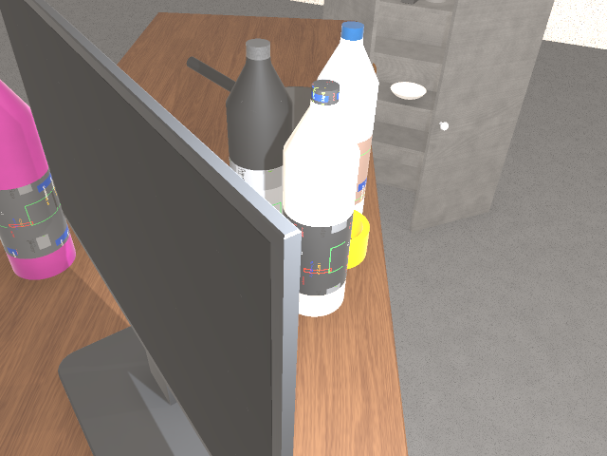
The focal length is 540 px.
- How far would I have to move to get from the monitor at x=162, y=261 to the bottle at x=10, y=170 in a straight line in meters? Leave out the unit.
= 0.41
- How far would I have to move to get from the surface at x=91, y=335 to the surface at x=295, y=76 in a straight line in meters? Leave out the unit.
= 0.87
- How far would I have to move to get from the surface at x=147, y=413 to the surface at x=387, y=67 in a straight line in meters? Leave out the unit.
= 1.85
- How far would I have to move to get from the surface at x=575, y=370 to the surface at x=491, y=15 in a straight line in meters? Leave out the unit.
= 1.06
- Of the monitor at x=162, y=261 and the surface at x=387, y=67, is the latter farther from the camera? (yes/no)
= Yes
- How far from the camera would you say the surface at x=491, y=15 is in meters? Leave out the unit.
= 1.58
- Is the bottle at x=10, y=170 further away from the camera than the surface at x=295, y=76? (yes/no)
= No
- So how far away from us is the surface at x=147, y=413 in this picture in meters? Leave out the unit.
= 0.59
